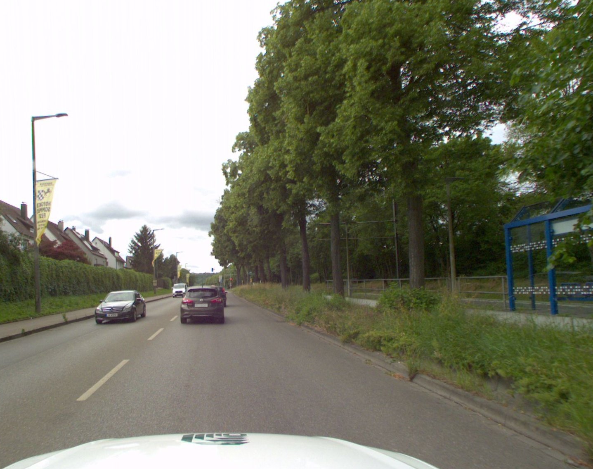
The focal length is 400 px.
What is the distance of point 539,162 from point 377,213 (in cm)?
4081

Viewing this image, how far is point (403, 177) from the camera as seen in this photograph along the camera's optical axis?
11.2 meters

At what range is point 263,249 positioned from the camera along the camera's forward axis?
37349mm

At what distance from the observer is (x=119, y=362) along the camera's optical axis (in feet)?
24.3

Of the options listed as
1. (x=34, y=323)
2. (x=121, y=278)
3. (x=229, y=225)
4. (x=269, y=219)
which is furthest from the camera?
(x=121, y=278)

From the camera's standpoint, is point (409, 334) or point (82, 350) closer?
point (409, 334)

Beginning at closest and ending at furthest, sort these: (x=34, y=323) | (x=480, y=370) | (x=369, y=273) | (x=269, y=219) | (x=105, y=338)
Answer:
(x=480, y=370)
(x=105, y=338)
(x=34, y=323)
(x=269, y=219)
(x=369, y=273)

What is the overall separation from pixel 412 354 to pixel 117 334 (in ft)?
31.3

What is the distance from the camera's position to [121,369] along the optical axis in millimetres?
6689

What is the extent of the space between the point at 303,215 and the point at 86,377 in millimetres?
19304

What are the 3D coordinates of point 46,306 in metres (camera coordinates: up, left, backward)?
(-4.23, 15.27, -21.74)

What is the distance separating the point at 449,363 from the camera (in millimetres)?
6071

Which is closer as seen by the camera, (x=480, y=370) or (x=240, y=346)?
(x=480, y=370)

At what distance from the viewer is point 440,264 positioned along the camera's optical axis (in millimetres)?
39963

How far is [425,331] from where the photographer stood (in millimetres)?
7069

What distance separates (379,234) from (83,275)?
2974 centimetres

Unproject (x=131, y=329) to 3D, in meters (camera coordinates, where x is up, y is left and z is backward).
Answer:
(-3.35, 5.91, -13.30)

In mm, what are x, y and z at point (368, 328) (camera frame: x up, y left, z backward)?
(-2076, -1529, -9260)

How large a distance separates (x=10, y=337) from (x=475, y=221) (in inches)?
1262

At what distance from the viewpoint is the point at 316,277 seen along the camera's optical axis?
79396 mm

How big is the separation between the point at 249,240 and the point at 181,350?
26.3m

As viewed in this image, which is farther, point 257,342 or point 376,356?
point 257,342

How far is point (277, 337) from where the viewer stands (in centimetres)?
1147
